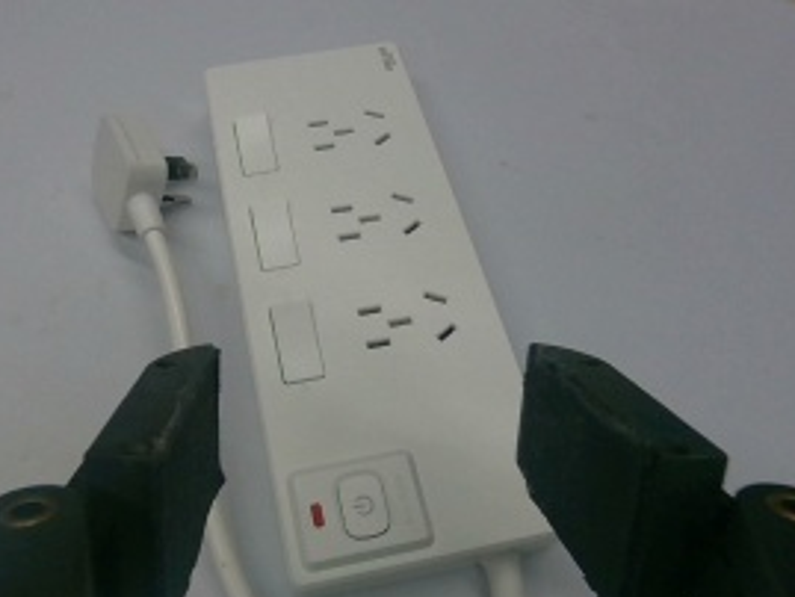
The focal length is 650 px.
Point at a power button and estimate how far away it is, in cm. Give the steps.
Location: (359, 500)
Edges: (356, 473), (369, 536)
Size in the image = √((369 − 356)² + (536 − 473)²) = 64 px
Real size ≈ 1.9 cm
Depth = focal length × real size / size in the image = 650 × 1.9 / 64 = 19.3 cm
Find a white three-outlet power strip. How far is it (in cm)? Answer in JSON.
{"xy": [367, 297], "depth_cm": 22.2}
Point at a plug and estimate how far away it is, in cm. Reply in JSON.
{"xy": [131, 178], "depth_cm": 23.5}
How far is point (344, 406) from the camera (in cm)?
20.3
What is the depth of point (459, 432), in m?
0.199
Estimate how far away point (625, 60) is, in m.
0.311
